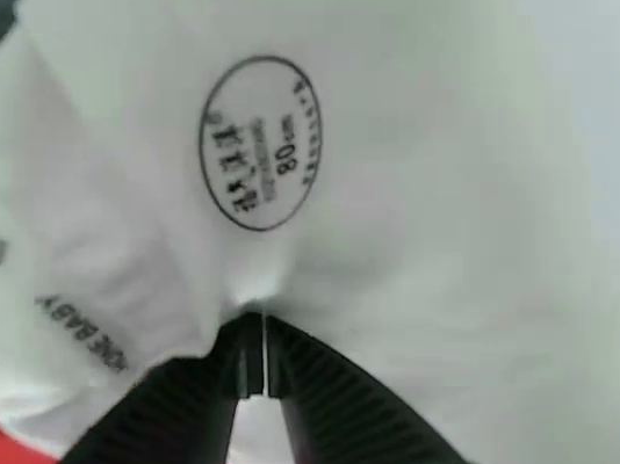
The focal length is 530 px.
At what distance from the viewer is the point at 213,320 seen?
160 mm

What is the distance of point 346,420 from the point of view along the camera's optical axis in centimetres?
11.8

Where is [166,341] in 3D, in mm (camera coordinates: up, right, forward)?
(-33, -44, 159)

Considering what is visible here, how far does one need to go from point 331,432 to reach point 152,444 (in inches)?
1.50

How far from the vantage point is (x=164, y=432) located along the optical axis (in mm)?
113

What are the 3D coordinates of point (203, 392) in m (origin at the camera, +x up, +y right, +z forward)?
(-0.039, -0.026, 0.127)

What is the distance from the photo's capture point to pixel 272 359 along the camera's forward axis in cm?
14.8

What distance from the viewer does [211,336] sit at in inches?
6.21

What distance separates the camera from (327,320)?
184mm

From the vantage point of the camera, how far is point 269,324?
0.158 m

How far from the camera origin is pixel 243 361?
0.485 ft

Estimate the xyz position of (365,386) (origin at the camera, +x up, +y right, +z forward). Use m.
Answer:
(-0.037, 0.013, 0.129)

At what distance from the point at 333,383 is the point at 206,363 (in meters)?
0.034

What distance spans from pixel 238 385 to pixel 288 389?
0.019 meters

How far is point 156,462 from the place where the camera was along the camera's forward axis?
105mm
